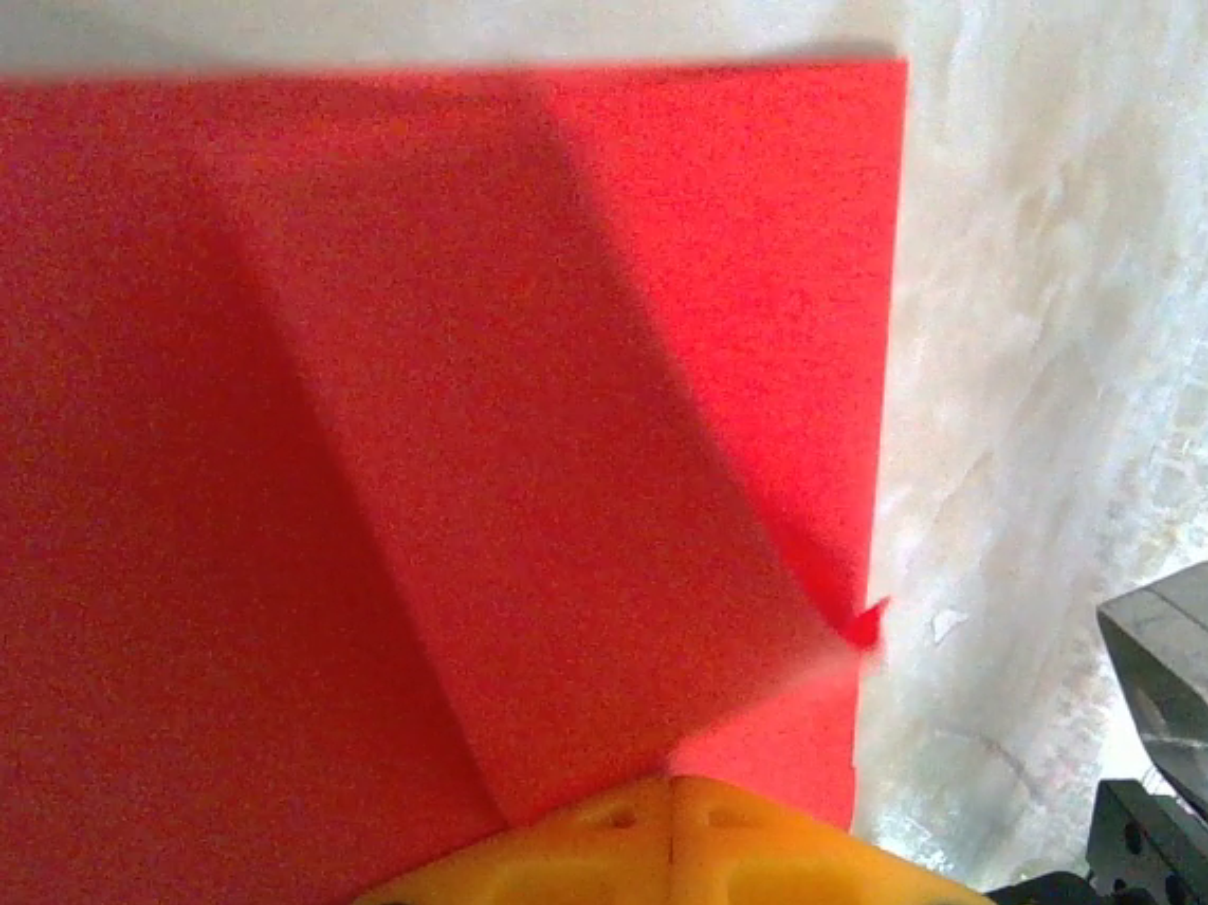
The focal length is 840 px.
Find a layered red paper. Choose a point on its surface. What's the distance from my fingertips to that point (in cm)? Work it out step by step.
Where the fingertips would meet: at (670, 818), depth ≈ 9.4 cm
Layered red paper: at (445, 400), depth ≈ 6.0 cm
Forward = object depth - fingertip depth = 6.0 - 9.4 = -3.4 cm
Right of the fingertips ≈ -1.6 cm
Down from the fingertips ≈ -4.2 cm
Straight-line distance = √(forward² + right² + down²) = √((-3.4)² + (-1.6)² + (-4.2)²) = 5.6 cm
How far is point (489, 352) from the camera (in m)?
0.061
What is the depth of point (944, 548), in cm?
13.4
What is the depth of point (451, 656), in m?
0.067
